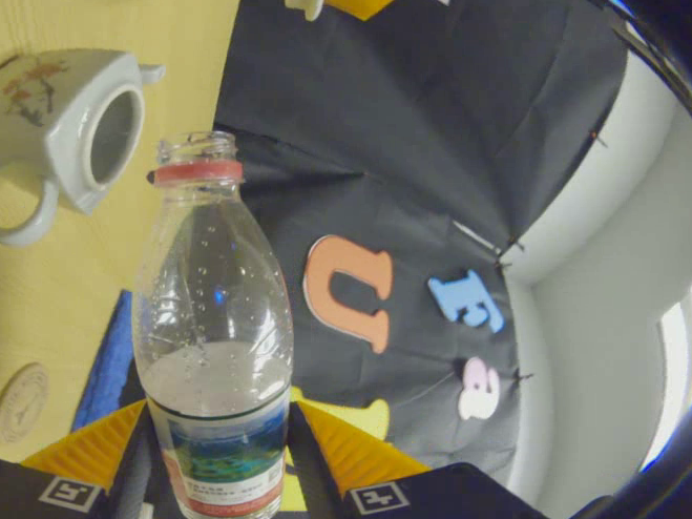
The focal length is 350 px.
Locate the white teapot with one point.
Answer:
(60, 129)

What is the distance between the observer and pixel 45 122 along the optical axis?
48 millimetres

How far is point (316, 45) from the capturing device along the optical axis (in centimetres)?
81.1

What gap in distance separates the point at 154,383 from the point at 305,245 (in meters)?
0.823

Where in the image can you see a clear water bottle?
(211, 334)

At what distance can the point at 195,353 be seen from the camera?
9.0cm

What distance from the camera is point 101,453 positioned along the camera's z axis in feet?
0.224

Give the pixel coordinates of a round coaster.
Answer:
(21,402)

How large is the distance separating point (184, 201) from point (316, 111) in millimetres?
985

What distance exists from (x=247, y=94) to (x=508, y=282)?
5.265 feet

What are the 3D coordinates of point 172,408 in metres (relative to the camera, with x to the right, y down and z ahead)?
(-0.053, 0.057, 0.090)

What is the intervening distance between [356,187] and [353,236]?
249mm

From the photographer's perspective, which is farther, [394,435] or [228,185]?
[394,435]

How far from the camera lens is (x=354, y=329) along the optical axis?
866mm

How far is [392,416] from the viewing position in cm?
77.8

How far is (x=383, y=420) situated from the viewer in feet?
2.487

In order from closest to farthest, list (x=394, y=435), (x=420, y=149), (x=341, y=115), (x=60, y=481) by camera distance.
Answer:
1. (x=60, y=481)
2. (x=394, y=435)
3. (x=341, y=115)
4. (x=420, y=149)

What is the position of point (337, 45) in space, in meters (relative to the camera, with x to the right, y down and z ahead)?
(0.041, -0.728, 0.845)

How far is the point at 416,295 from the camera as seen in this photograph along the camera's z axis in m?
1.104

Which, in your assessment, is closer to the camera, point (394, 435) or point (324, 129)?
point (394, 435)
